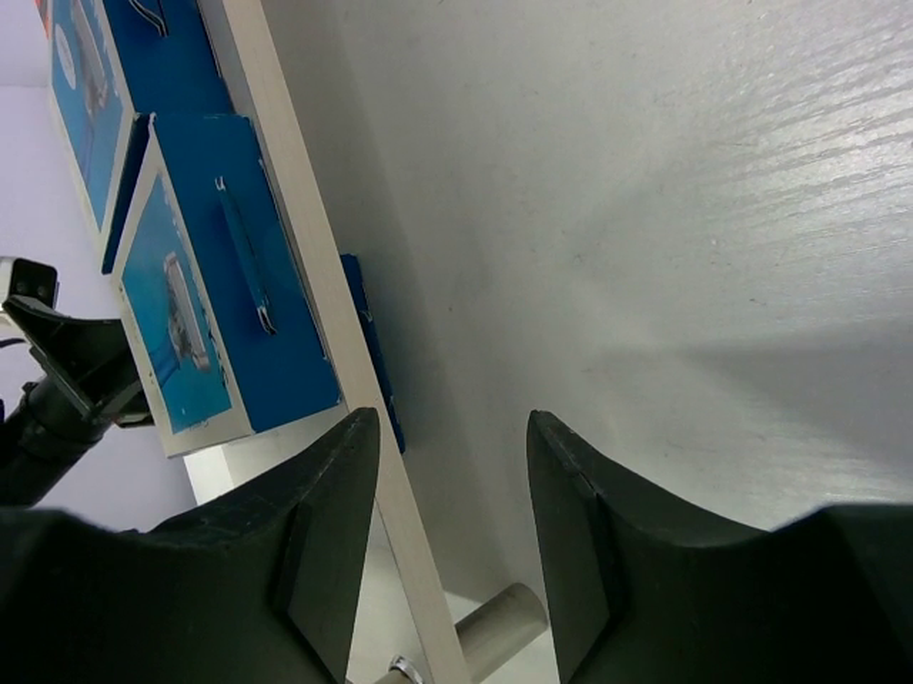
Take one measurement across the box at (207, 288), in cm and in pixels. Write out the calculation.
Actual size ≈ 10.9 cm
Edge pixels: (151, 118), (255, 432)
Apparent size = √((255 − 151)² + (432 − 118)²) = 331 px
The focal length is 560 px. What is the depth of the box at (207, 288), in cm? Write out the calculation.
Distance = focal length × actual size ÷ apparent size = 560 × 10.9 ÷ 331 = 18.4 cm
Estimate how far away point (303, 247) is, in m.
0.183
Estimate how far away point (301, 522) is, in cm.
7.9
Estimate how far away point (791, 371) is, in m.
0.142
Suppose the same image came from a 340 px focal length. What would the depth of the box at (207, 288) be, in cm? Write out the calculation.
Distance = focal length × actual size ÷ apparent size = 340 × 10.9 ÷ 331 = 11.2 cm
